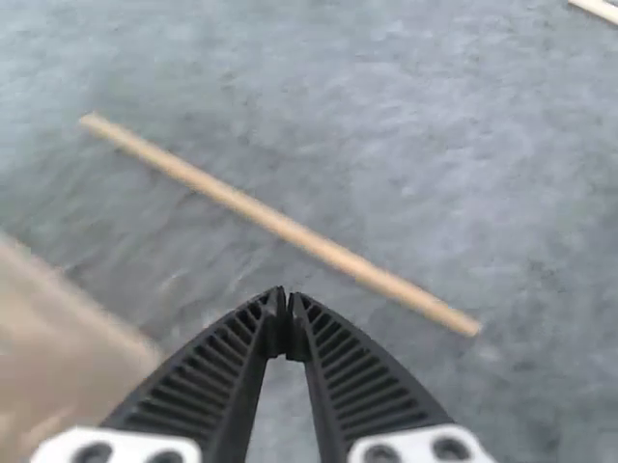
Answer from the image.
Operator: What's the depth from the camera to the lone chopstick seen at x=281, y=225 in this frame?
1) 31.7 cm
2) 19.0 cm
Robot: 2
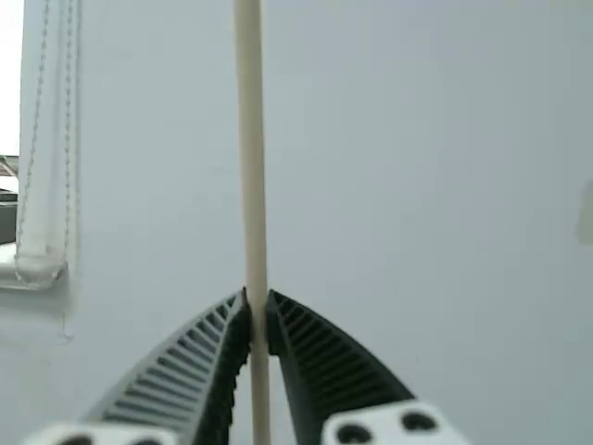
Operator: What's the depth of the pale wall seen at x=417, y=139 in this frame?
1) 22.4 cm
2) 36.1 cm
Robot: 2
